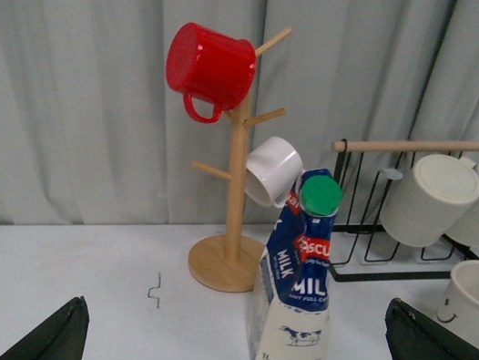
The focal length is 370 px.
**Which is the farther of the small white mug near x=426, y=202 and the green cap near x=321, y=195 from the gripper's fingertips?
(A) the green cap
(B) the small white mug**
(B)

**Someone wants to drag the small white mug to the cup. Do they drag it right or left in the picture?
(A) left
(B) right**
(A)

